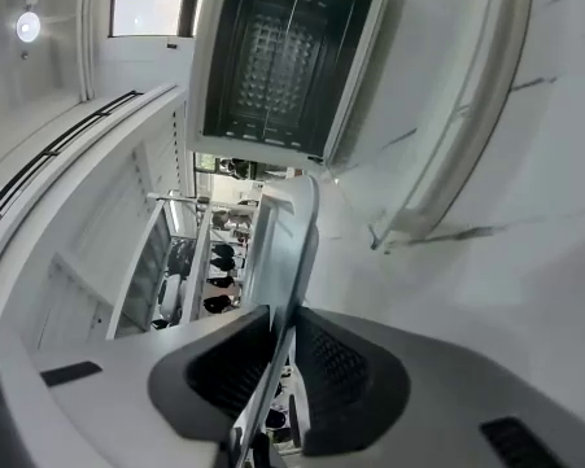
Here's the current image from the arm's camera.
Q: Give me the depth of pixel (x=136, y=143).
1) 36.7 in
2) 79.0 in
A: 2)
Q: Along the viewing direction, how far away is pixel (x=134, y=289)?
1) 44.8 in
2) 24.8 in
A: 1)
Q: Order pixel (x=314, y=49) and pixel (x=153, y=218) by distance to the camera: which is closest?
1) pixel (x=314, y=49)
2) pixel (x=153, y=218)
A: 1)
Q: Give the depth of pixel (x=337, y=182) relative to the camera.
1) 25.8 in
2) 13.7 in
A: 2)
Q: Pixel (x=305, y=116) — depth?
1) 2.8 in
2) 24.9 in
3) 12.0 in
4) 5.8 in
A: 3)
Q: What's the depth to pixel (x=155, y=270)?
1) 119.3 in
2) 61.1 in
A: 2)
